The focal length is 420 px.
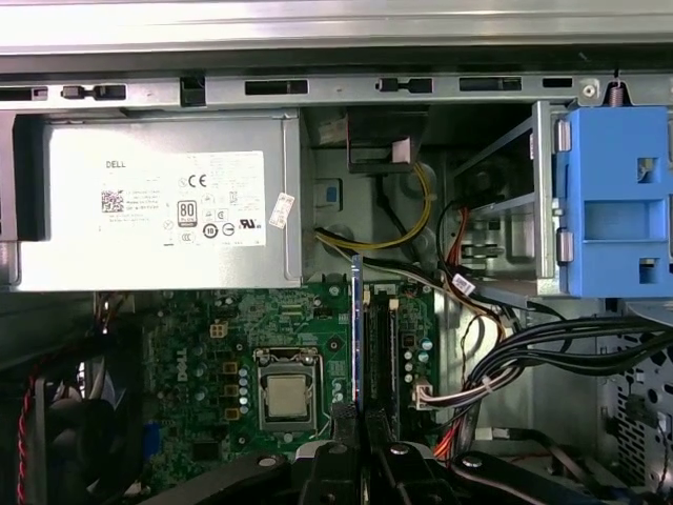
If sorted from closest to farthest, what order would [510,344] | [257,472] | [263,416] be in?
[257,472]
[510,344]
[263,416]

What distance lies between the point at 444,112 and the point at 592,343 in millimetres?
263

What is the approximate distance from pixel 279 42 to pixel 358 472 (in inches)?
6.24

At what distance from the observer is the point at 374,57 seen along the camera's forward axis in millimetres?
171

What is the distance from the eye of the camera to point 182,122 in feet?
0.612

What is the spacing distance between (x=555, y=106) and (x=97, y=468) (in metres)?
0.302

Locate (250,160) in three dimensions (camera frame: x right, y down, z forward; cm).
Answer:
(-3.7, -4.3, 18.7)

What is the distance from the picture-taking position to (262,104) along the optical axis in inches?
7.07

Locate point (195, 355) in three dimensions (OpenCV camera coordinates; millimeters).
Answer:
(-110, 78, 329)

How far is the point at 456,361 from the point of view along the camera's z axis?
13.27 inches

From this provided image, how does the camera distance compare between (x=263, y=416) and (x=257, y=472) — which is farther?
(x=263, y=416)

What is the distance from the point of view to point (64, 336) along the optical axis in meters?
0.242

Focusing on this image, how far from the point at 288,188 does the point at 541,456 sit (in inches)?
11.83

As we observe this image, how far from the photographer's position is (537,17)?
6.63 inches

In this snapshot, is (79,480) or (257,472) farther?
(79,480)

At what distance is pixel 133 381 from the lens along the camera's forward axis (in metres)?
0.273

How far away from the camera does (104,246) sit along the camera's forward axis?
0.189 m
